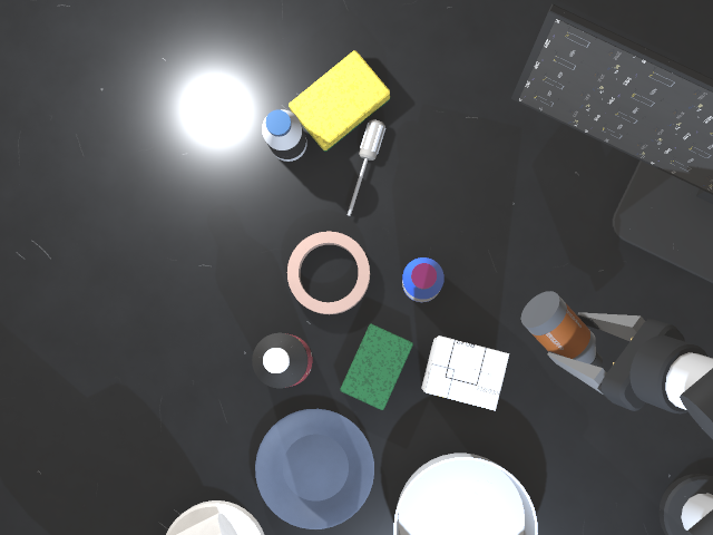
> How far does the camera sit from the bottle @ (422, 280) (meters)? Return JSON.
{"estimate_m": 1.38}
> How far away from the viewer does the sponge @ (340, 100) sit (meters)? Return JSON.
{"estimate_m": 1.50}
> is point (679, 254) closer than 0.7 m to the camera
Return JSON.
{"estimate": false}
